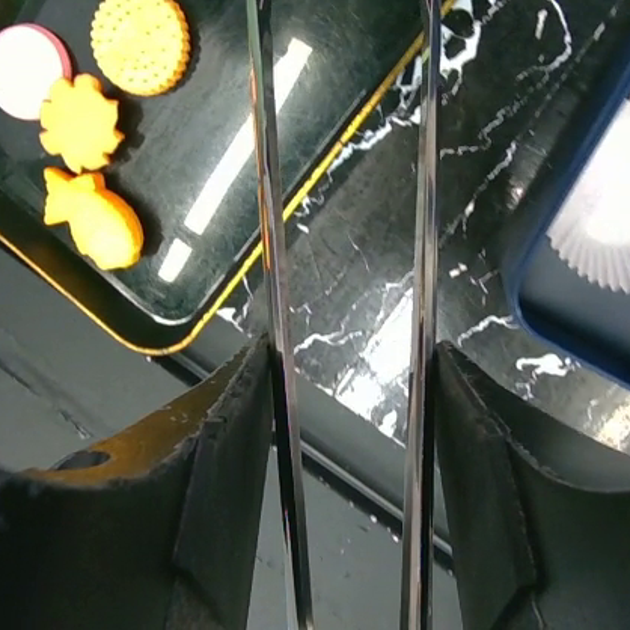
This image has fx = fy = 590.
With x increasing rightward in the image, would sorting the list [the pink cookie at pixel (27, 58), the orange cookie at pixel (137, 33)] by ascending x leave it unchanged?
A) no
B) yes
B)
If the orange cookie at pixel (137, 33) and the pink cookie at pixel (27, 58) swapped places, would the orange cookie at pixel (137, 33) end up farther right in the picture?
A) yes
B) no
B)
